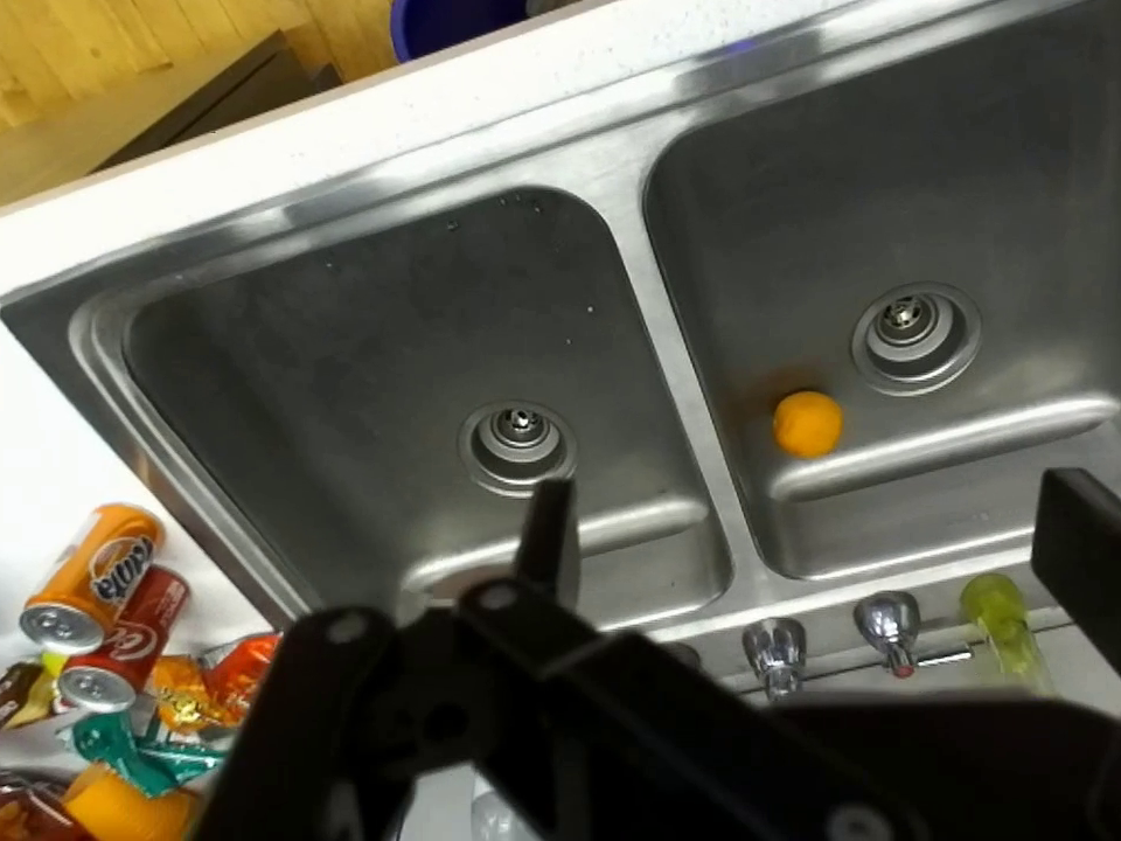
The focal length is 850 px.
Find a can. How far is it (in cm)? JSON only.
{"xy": [70, 614], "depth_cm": 58.8}
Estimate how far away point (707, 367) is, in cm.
65.5
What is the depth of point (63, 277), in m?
0.544
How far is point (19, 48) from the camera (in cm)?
127.5
